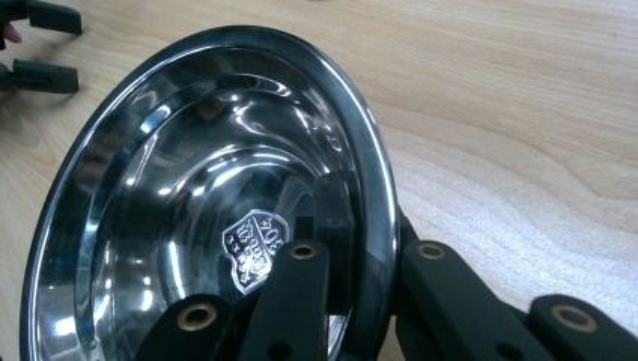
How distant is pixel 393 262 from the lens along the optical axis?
0.074 metres

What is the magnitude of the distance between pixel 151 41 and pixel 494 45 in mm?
263

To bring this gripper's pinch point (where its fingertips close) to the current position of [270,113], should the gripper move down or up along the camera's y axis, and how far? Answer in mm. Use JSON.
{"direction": "up", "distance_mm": 37}

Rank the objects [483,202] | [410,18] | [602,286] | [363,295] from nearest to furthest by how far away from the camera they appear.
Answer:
[363,295] < [602,286] < [483,202] < [410,18]

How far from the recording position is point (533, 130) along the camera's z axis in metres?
0.138

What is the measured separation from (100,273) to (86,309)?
0.75 inches

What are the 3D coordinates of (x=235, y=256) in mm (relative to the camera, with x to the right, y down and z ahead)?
(-39, 36, 153)

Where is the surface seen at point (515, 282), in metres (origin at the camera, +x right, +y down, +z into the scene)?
(0.071, 0.037, 0.118)

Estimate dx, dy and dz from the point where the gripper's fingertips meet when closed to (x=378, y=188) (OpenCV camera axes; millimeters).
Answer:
(6, -4, -33)

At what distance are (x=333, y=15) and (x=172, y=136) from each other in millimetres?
126

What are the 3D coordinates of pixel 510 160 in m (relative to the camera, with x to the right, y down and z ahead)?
(0.080, -0.008, 0.136)

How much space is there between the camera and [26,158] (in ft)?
0.888

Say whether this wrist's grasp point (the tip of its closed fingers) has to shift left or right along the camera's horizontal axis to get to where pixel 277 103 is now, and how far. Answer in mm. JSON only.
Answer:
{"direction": "left", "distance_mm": 26}

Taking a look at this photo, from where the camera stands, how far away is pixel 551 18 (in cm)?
15.6

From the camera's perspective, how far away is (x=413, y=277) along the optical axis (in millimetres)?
67

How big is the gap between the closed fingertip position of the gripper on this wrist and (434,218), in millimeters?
47

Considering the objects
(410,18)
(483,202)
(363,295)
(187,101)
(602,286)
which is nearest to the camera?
(363,295)

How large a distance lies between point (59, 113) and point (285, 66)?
0.276 meters

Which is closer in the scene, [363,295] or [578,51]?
[363,295]

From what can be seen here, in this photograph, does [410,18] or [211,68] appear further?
[410,18]

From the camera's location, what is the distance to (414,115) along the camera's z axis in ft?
0.525

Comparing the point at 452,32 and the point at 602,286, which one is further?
the point at 452,32

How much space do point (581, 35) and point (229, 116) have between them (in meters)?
0.168

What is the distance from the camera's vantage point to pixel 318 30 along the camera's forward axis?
209 mm

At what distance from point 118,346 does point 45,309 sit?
1.26 inches

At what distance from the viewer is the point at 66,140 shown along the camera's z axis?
260 mm

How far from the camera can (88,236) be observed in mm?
161
